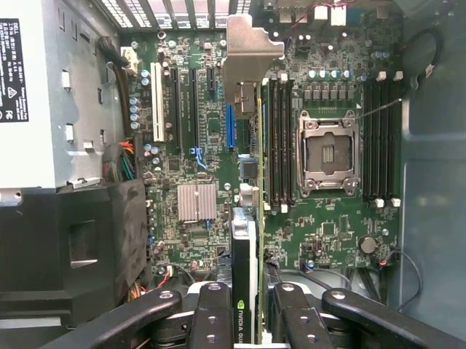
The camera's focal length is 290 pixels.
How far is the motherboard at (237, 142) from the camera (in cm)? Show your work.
Actual size: about 30.3 cm
Edges: (143, 147), (399, 134)
Size in pixels = sqrt((399 - 143)^2 + (147 - 134)^2) = 256 px
Distance from the camera = focal length * actual size / size in pixels = 290 * 30.3 / 256 = 34.3 cm
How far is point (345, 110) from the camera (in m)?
0.339
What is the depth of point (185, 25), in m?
0.312
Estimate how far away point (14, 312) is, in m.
0.201
